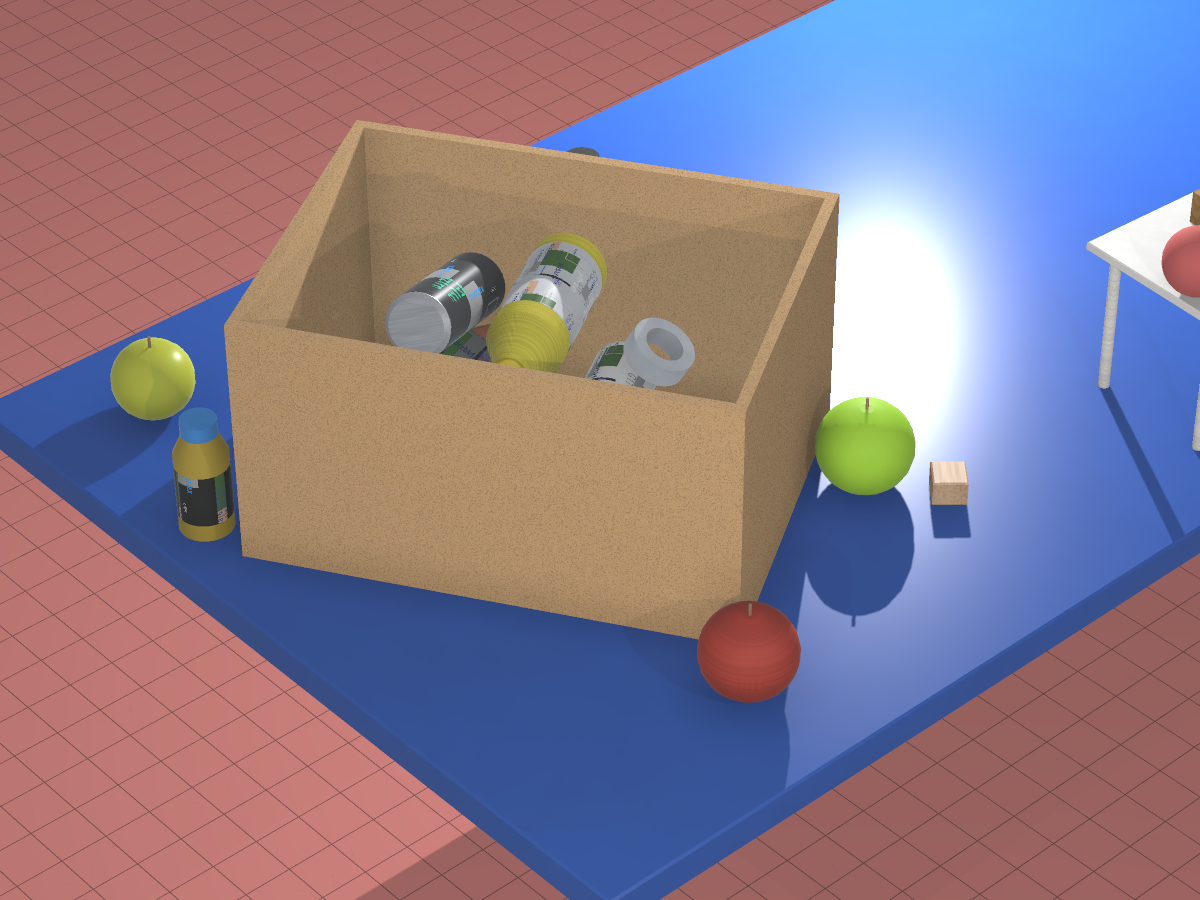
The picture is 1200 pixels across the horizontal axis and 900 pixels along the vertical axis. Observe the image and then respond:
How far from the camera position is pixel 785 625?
261.0cm

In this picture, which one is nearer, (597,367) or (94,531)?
(597,367)

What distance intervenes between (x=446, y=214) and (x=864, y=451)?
39.8 centimetres

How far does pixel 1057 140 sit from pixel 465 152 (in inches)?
26.25

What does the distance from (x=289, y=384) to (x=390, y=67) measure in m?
2.295

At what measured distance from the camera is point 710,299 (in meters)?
2.867

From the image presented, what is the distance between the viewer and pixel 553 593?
8.884ft

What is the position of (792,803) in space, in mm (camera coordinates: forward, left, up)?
(2573, -139, -256)

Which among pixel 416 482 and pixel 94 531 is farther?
pixel 94 531

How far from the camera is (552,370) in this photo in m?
2.733

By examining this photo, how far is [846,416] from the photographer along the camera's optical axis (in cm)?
280.0

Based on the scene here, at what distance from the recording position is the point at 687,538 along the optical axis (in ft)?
8.656

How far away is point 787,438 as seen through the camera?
274.0 cm

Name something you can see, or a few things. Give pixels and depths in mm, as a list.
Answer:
- bottle (547, 304): 2732 mm

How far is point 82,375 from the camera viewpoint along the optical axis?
9.738 feet

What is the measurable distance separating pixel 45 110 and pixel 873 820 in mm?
1745

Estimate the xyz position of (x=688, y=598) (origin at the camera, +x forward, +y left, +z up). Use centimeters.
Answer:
(267.3, -6.7, -11.2)

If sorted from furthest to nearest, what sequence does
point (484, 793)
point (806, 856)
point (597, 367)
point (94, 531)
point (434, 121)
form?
point (434, 121), point (94, 531), point (806, 856), point (597, 367), point (484, 793)
